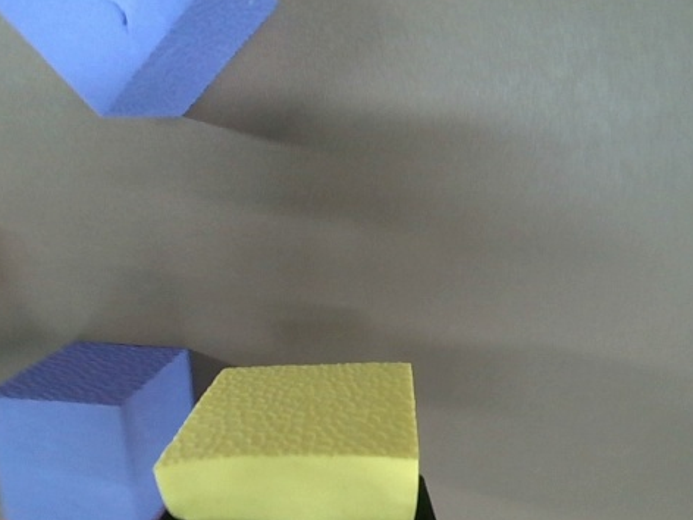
What's the distance from my viewpoint to the spot at column 472, row 508? Give it in inches.
Answer: 10.0
Distance of the spot at column 204, row 260 from the lens? Give it in inches.
Answer: 9.8
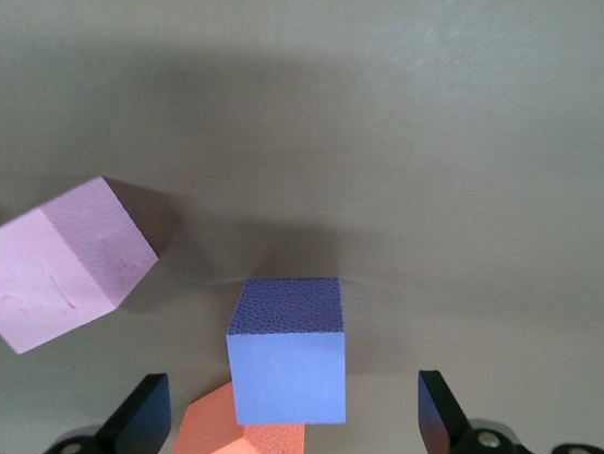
What's the distance from my viewpoint to the spot at column 197, row 258? Give it in inches.
Answer: 10.4
Distance of the spot at column 67, row 140 from the lens? Give it in inches.
Answer: 9.6
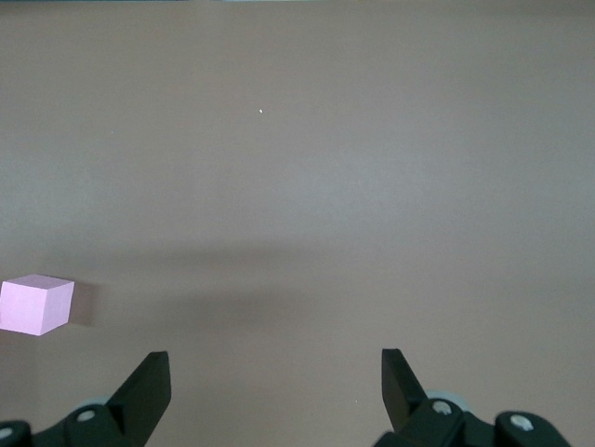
What's the distance from my viewpoint to the spot at column 533, row 375? Give it in inches.
Answer: 21.1
Distance of the spot at column 517, row 66 from the lens? Give it in inches.
Answer: 20.6
